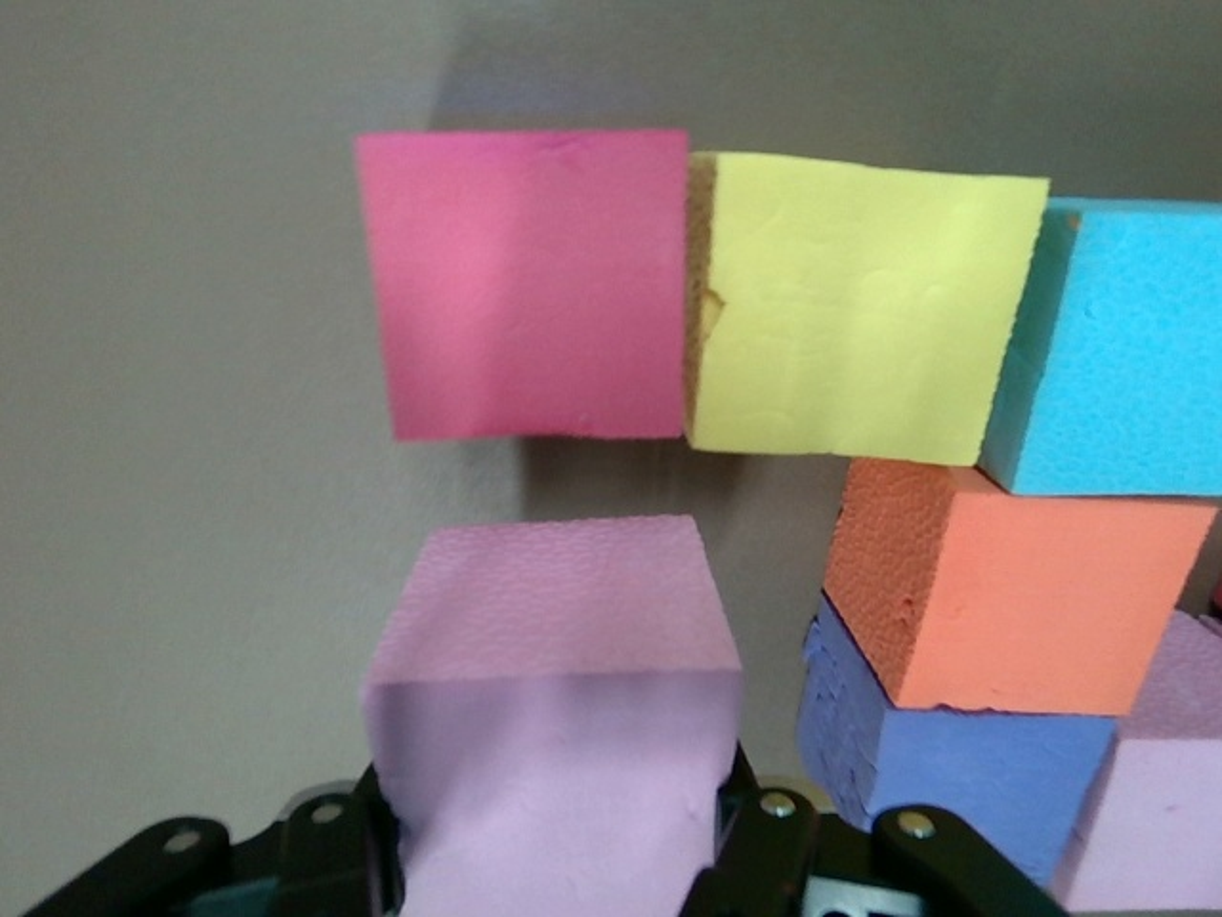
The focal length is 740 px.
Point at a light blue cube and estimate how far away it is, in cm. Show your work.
Position in the image: (1119, 346)
Edges: (1099, 496), (1103, 202)
Size in the image = sqrt((1103 - 1099)^2 + (496 - 202)^2) = 294 px
Physical size: about 6.0 cm
Depth = focal length * physical size / size in the image = 740 * 6.0 / 294 = 15.1 cm
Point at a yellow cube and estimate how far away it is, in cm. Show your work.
Position in the image: (860, 308)
Edges: (850, 456), (871, 166)
Size in the image = sqrt((871 - 850)^2 + (456 - 166)^2) = 291 px
Physical size: about 5.6 cm
Depth = focal length * physical size / size in the image = 740 * 5.6 / 291 = 14.2 cm
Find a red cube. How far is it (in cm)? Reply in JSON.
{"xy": [527, 283], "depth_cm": 13.8}
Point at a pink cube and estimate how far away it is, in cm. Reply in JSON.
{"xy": [554, 717], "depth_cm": 11.6}
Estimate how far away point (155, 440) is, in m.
0.21
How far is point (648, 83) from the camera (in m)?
0.18
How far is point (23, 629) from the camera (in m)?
0.23
